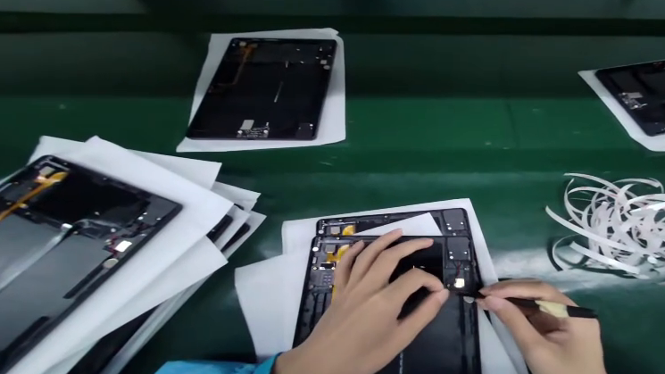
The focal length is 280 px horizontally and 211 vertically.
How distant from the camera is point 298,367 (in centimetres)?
20.4

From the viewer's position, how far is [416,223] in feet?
0.91

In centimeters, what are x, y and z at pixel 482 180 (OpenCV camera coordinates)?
(16.4, -1.0, 27.8)

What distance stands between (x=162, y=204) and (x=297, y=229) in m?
0.12

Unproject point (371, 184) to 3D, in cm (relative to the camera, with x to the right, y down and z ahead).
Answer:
(4.5, -0.4, 31.8)

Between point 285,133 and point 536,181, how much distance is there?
0.31 metres

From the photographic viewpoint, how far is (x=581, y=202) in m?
0.25

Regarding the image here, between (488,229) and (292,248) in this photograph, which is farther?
(292,248)

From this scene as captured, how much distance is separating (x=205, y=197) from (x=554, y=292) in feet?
1.05

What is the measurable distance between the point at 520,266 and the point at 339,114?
0.32 m

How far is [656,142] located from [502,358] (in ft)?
1.21

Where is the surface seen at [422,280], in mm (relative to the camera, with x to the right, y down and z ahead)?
(71, 100, 213)

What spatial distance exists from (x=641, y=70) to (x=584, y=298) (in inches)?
17.06

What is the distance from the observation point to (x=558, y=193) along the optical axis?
0.813ft

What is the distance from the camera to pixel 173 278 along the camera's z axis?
0.949 ft

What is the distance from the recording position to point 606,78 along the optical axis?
298mm

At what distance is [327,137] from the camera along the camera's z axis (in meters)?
0.37

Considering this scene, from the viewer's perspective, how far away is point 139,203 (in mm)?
329

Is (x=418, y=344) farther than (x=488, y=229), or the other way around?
(x=488, y=229)

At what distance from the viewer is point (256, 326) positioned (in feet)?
0.93

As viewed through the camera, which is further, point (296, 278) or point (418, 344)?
point (296, 278)
